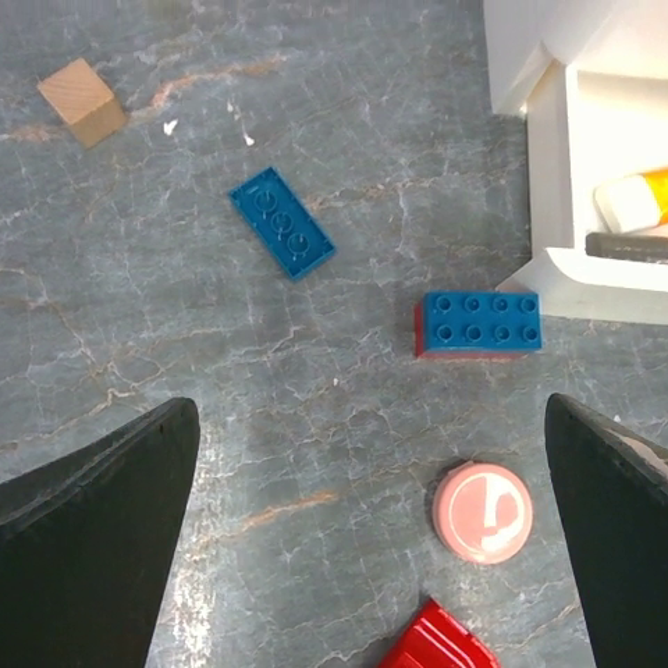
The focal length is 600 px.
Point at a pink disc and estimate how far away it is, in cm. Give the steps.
Pixel: (483, 500)
Edges: (434, 512), (532, 512)
Span in pixels = 532 - 434 = 98 px
Real span ~ 5.5 cm
Depth = focal length * real span / span in pixels = 600 * 5.5 / 98 = 33.7 cm
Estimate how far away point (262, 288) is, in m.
0.35
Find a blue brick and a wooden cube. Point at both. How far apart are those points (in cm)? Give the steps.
Blue brick: at (283, 223), depth ~ 35.6 cm
Wooden cube: at (86, 105), depth ~ 32.8 cm
Gap across the image ~ 12.0 cm
Depth gap = 35.6 - 32.8 = 2.8 cm
Straight-line distance = sqrt(gap across the image**2 + depth gap**2) = sqrt(12.0**2 + 2.8**2) = 12.3 cm
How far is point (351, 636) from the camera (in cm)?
32.6
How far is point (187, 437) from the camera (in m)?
0.14
